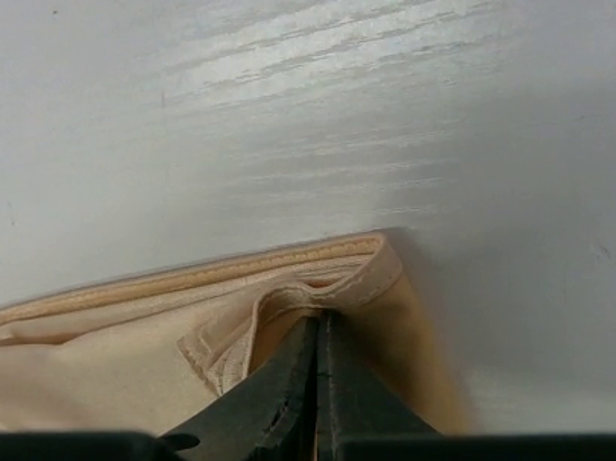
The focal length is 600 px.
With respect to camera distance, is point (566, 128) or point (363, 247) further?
point (363, 247)

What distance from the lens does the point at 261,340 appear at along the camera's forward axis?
0.157m

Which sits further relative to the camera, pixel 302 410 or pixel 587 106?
pixel 587 106

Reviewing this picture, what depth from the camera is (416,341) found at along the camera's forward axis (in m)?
0.143

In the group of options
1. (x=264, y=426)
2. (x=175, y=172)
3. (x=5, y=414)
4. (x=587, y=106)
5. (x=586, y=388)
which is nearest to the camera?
(x=264, y=426)

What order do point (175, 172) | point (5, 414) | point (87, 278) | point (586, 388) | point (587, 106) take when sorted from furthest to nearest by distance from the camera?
point (5, 414) → point (87, 278) → point (175, 172) → point (586, 388) → point (587, 106)

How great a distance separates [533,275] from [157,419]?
12.2cm

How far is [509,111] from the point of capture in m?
0.120

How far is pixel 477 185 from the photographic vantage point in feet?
0.418

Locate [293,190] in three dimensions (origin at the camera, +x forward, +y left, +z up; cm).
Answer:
(14.4, 0.3, 0.9)

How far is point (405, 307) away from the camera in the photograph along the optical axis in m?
0.140

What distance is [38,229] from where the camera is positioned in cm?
18.0

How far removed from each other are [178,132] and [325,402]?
0.281ft

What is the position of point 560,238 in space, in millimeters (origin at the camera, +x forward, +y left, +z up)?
(125, -54, -2)

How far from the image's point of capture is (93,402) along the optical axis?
19.4 cm

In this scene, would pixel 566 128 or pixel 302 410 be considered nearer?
pixel 302 410

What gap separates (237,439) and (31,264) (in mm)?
135

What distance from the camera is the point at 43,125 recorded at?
16.5cm

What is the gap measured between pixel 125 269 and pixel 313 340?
0.240 ft

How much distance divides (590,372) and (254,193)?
9.0 cm

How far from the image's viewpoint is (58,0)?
150 mm

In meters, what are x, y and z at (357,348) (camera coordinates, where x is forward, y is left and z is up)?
(0.146, -0.012, -0.029)

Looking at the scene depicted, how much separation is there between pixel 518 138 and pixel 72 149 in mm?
115
